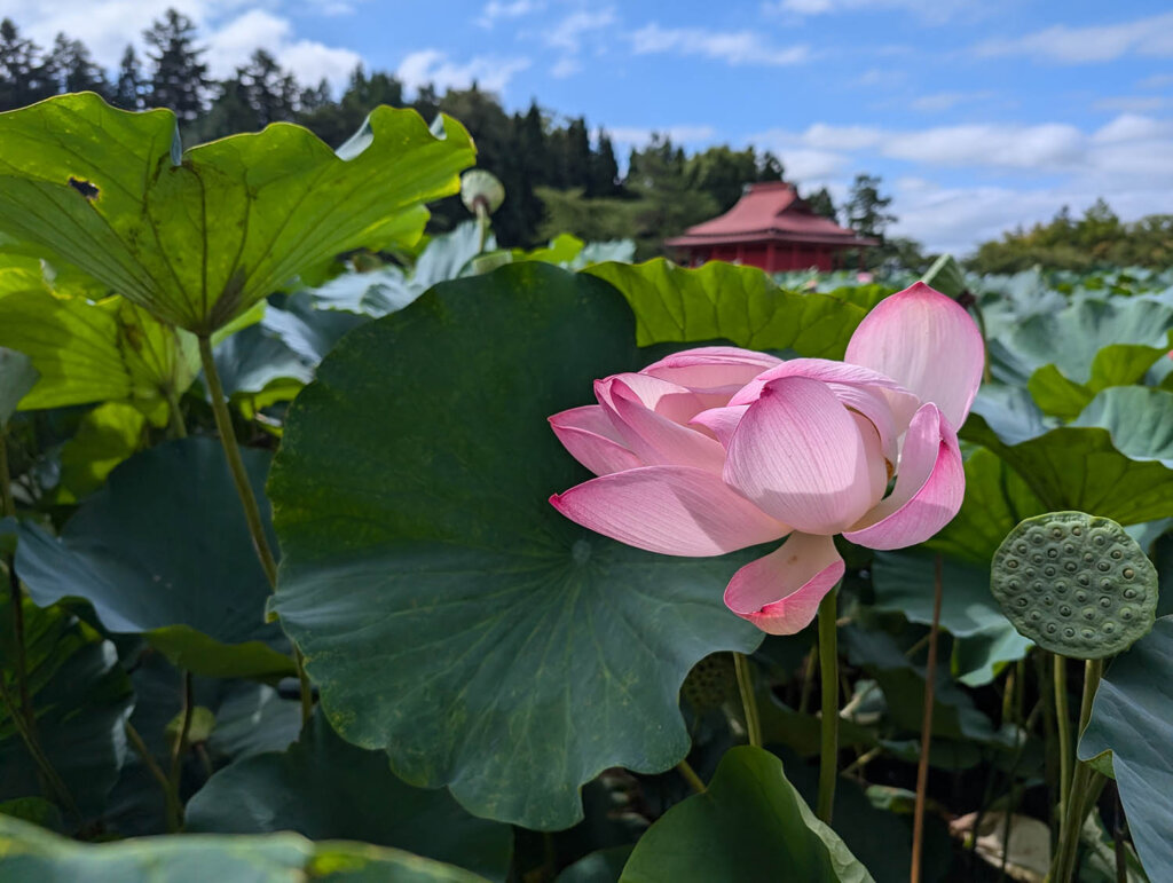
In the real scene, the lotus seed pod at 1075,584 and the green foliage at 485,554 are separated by 38.7 cm, point to point.
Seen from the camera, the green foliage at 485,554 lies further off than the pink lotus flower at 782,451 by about 22.8 cm.
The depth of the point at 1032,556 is 60.4 cm.
